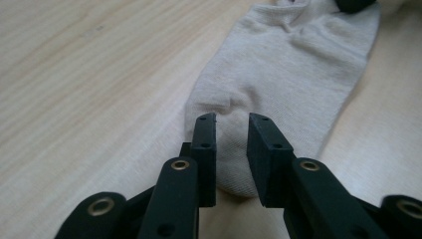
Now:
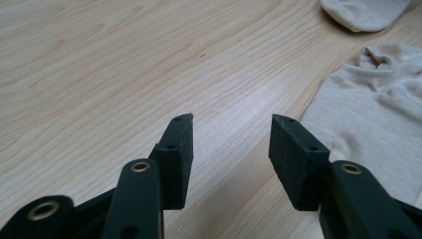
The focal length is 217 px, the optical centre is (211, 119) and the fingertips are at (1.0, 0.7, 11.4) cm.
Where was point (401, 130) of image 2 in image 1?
[312, 74]
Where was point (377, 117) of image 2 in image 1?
[289, 62]
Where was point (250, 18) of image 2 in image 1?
out of view
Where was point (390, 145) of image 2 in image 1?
[299, 93]
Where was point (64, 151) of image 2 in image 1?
out of view
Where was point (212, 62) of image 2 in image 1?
[112, 36]
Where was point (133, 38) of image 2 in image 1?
[12, 13]
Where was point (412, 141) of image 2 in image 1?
[323, 85]
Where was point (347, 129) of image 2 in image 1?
[249, 81]
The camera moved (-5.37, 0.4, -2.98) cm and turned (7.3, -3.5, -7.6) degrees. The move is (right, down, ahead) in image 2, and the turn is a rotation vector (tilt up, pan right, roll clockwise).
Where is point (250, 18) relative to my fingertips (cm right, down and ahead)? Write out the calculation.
Same point in image 1: out of view, so can't triangulate
Depth ≈ 23.7 cm
Right of the camera ≈ 4.3 cm
Down from the camera ≈ -11.2 cm
From the fingertips = (right, down, depth) - fingertips = (4.3, -11.2, 23.7) - (1.0, 0.7, 11.4) = (3.3, -11.9, 12.3) cm
Between the fingers? no
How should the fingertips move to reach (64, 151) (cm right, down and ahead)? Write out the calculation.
Same point in image 1: out of view, so can't triangulate
Depth ≈ 15.1 cm
Right of the camera = (x - centre x) * depth / focal length = (64 - 211) * 15.1 / 217 = -10.2 cm
Down from the camera = (y - centre y) * depth / focal length = (151 - 119) * 15.1 / 217 = 2.2 cm
From the fingertips = (right, down, depth) - fingertips = (-10.2, 2.2, 15.1) - (1.0, 0.7, 11.4) = (-11.2, 1.5, 3.7) cm
Between the fingers? no
